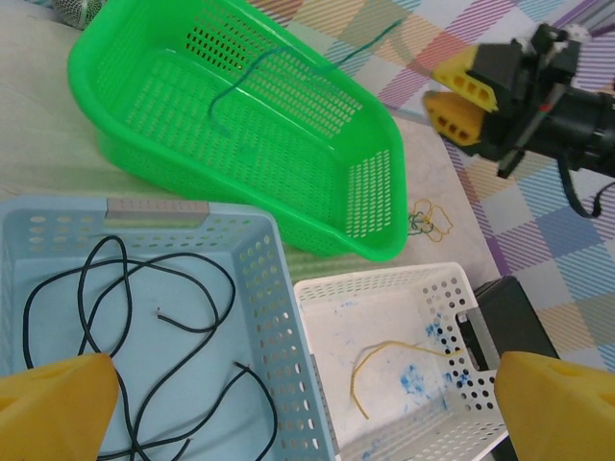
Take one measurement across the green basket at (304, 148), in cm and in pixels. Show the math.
Physical size ≈ 37.6 cm
Opposite edges: (80, 39), (405, 183)
Size in pixels = √((405 - 80)² + (183 - 39)²) = 355 px
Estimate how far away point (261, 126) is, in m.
0.52
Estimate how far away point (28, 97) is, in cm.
35.3
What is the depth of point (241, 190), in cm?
32.9
